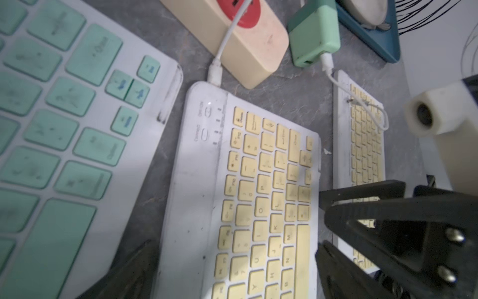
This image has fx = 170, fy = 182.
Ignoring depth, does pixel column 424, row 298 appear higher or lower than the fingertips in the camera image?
Lower
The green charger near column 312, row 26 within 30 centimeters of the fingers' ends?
Yes
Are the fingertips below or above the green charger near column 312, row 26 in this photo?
Below
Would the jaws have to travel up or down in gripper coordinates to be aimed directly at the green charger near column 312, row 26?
Up
